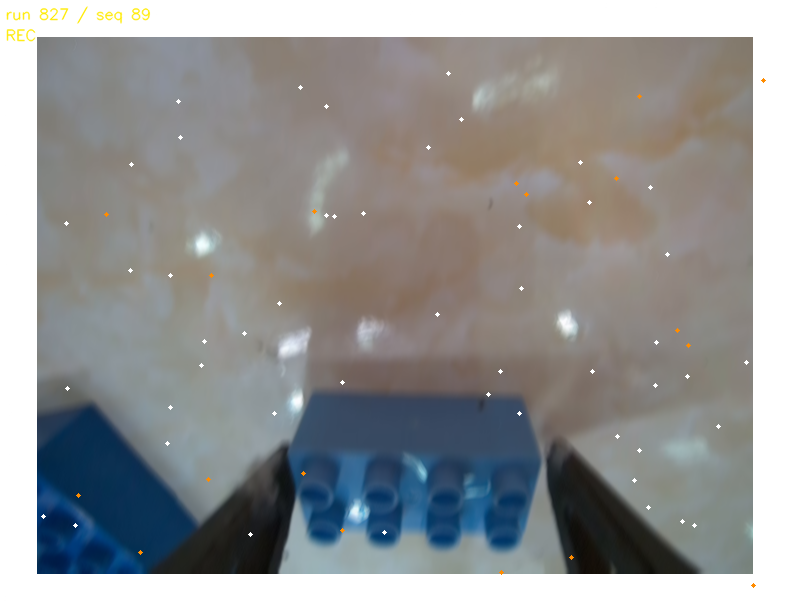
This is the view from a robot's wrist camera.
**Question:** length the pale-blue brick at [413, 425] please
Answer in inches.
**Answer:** 2.4 in

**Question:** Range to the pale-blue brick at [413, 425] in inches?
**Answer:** 3.3 in

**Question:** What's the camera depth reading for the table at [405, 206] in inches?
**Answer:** 2.8 in

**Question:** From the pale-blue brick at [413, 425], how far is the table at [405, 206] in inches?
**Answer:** 2.1 in

